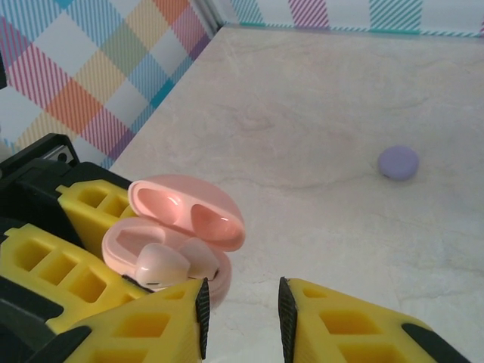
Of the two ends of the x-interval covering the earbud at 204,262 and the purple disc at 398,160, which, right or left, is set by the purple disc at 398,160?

Right

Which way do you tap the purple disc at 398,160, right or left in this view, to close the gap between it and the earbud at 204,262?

Left

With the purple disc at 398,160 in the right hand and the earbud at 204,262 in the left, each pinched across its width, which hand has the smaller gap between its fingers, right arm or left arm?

Left arm

